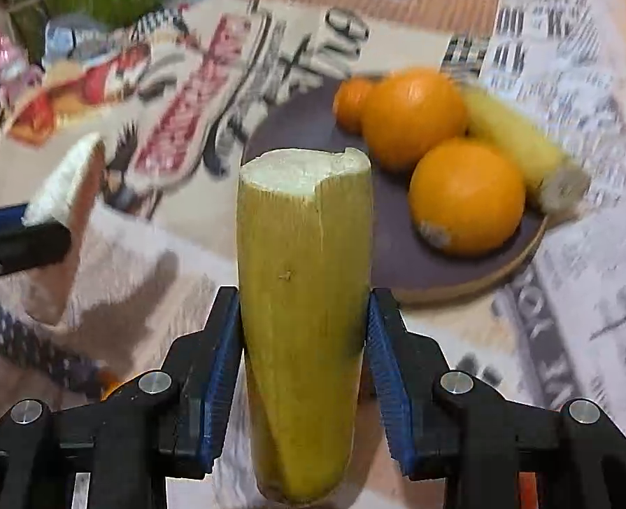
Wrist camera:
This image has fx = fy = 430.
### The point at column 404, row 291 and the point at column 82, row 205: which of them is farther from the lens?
The point at column 404, row 291

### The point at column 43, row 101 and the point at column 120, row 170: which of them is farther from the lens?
The point at column 43, row 101

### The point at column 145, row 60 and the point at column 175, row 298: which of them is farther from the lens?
The point at column 145, row 60

